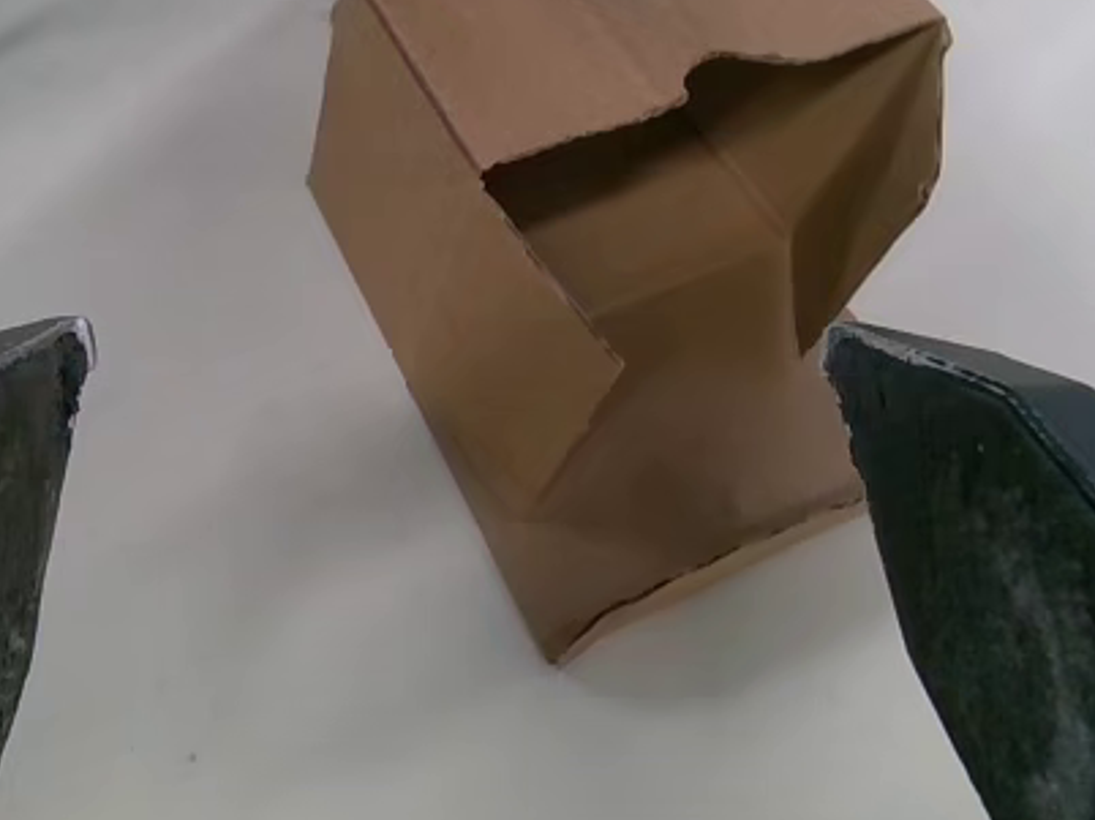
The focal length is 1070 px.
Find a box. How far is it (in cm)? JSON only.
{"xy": [679, 53], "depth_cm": 19.6}
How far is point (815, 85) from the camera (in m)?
0.235
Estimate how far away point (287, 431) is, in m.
0.235
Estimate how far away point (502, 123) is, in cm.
18.2
